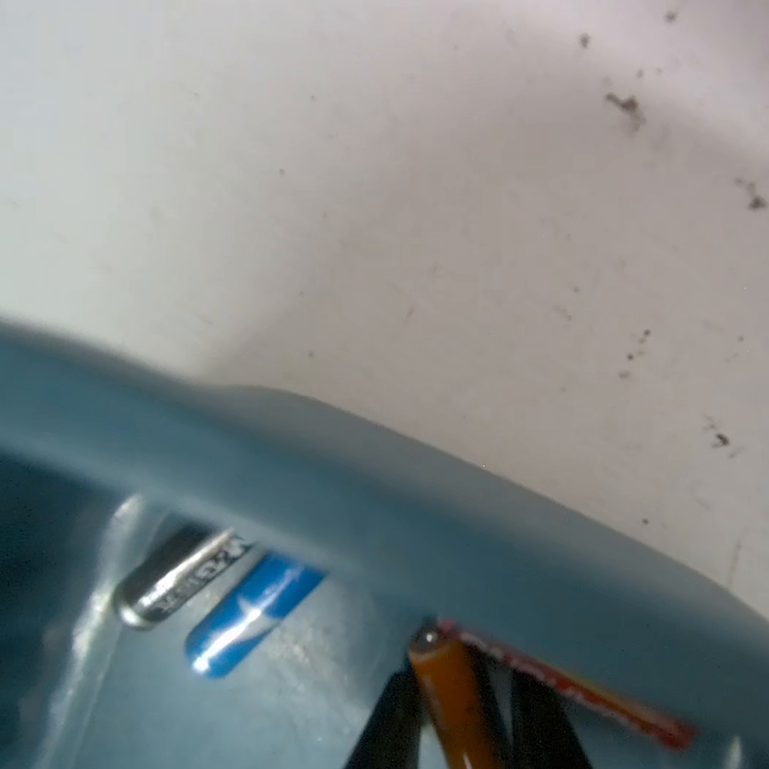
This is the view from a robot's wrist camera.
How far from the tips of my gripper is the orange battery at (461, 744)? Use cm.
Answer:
1 cm
